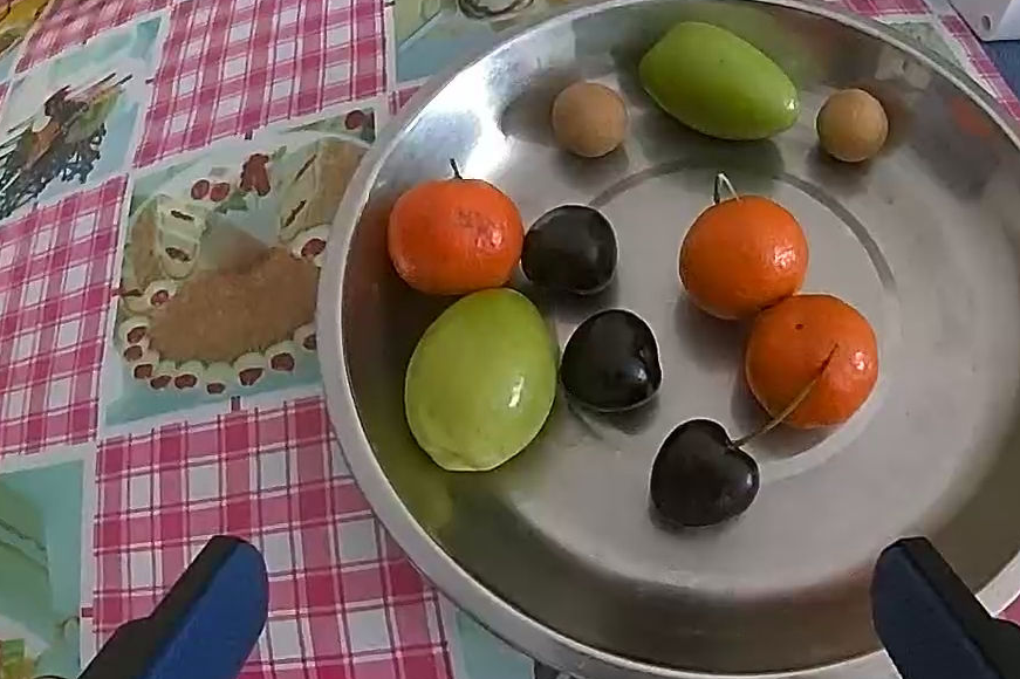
How far is the fruit plate at (x=977, y=470) from the cherry at (x=704, y=475) (centimeters)? A rough figure will do. Just the number.
8
Teleop here, how wide is the cherry at (x=704, y=475) so I can set the jaws (centimeters)? A rough figure will do. Just the number.
3
Between the metal plate at (x=1014, y=282) and the checked tablecloth at (x=288, y=48), how far is it (centimeters)? A rough figure will do. Just the number.
31
